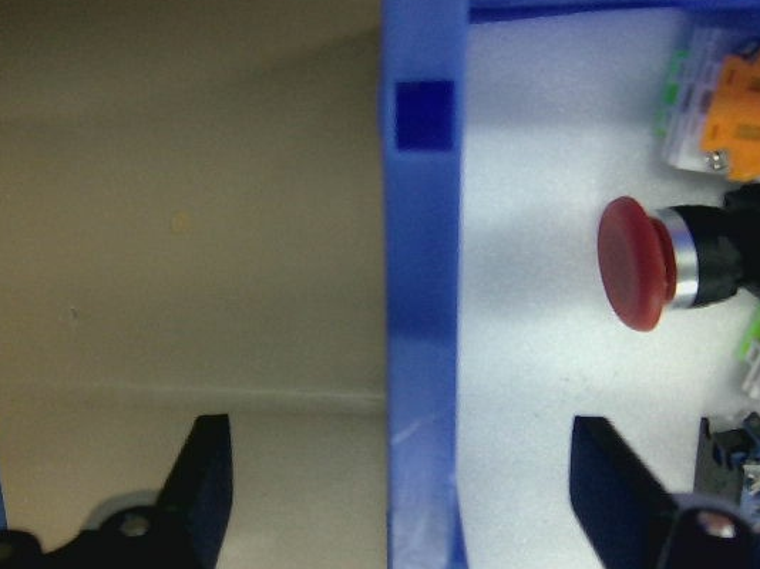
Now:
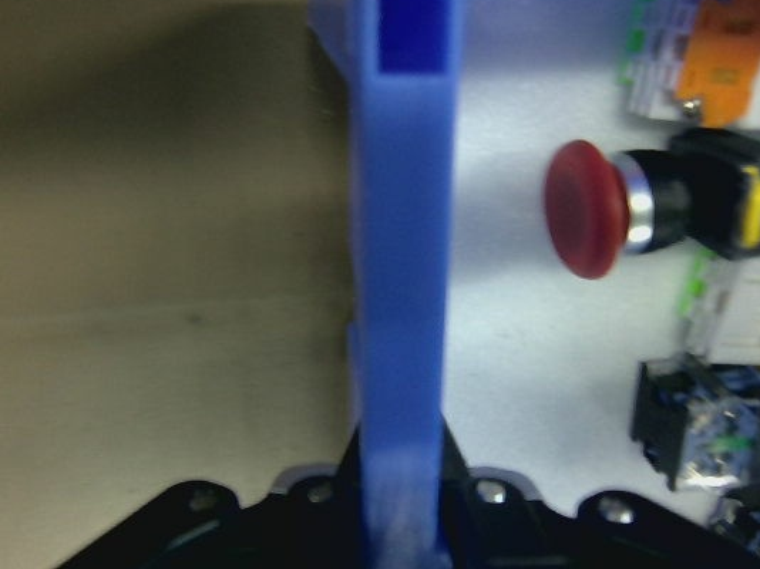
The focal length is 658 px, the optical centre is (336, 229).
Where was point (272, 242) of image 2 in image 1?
out of view
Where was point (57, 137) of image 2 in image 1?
out of view
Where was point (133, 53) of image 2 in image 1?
out of view
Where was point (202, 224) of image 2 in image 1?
out of view
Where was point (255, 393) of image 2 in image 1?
out of view
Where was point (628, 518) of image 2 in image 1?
on the gripper
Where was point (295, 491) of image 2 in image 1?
on the gripper
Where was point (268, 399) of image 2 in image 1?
out of view
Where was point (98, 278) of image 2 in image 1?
out of view
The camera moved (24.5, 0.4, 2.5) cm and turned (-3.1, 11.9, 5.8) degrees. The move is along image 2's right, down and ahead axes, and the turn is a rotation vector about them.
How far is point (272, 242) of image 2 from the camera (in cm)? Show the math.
In image 1: out of view, so can't triangulate
Depth: about 26.7 cm
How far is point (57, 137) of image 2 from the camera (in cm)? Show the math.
In image 1: out of view, so can't triangulate
Depth: about 24.2 cm
